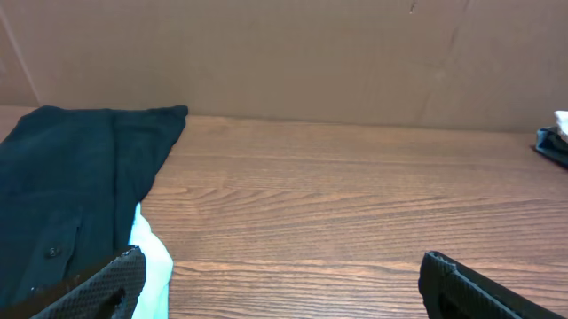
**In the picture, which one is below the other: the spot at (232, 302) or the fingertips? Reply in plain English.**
The spot at (232, 302) appears below the fingertips in the picture.

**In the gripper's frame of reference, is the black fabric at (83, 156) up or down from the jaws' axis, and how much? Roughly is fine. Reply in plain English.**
For the arm to point straight at the black fabric at (83, 156), its up/down shift in the tool frame is 0.09 m down.

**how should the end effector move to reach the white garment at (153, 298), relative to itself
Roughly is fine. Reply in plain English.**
That's 0.11 m left, 0.14 m down and 0.10 m forward.

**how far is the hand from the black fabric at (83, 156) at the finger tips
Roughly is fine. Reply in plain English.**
I'd put it at 0.40 m.

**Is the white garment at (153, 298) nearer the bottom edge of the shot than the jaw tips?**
Yes.

